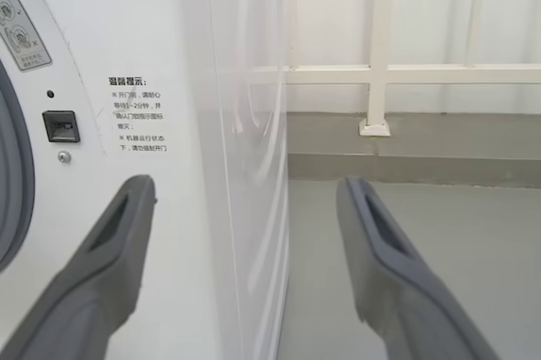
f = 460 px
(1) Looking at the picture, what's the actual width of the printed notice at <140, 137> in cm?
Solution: 3.4 cm
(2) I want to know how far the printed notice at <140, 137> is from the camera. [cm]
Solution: 27.8 cm
